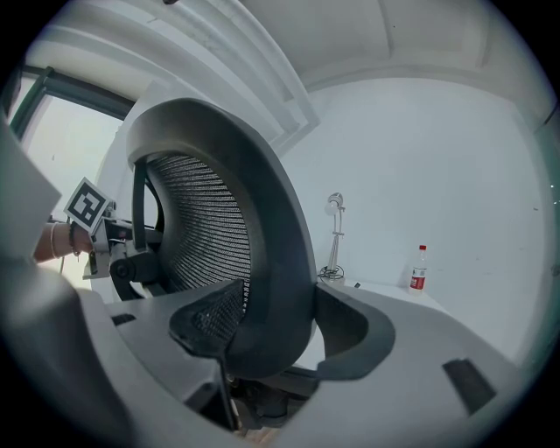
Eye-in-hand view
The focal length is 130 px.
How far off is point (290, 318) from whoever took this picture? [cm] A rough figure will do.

Looks like 9 cm.

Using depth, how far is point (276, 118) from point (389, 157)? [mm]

About 880 mm.

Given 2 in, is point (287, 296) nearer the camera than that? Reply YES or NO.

NO

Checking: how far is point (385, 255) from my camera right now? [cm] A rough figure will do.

I'd say 57 cm.

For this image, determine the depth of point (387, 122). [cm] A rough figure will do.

About 61 cm.

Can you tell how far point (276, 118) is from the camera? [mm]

Point (276, 118) sits about 924 mm away.

